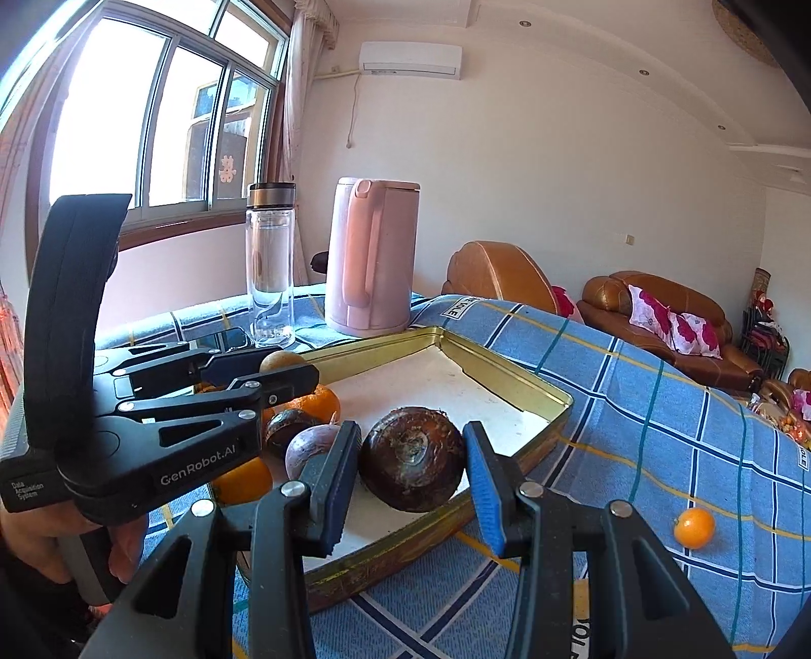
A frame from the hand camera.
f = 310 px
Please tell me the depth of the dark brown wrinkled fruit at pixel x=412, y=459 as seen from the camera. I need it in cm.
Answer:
10.5 cm
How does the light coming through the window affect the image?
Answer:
The window is very bright, and parts of the view through it are washed out to white.
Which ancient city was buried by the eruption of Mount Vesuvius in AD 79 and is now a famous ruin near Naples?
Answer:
The city was Pompeii.
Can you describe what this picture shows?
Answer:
A black gripper holds a round, dark brown item over a shallow tin on a cloth-covered table, in a room with a window and brown sofas.
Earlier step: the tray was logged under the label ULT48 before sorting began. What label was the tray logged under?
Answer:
The tray was logged under the label ULT48.
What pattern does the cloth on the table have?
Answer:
It has a plaid pattern of crossing lines on a blue background.
